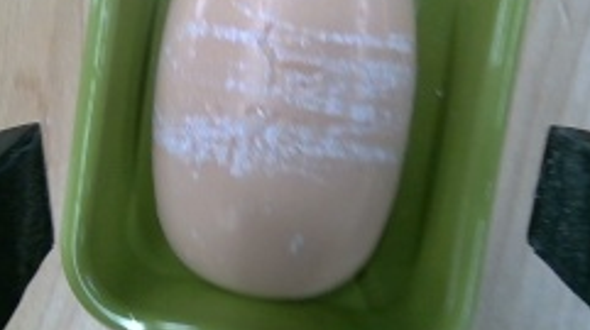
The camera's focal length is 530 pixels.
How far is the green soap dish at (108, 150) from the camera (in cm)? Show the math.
Real size ≈ 8.9 cm
Edges: (84, 63), (504, 120)
Size in the image = sqrt((504 - 84)^2 + (120 - 63)^2) = 424 px
Depth = focal length * real size / size in the image = 530 * 8.9 / 424 = 11.1 cm
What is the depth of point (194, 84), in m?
0.114
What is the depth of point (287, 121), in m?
0.111
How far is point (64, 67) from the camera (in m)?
0.153
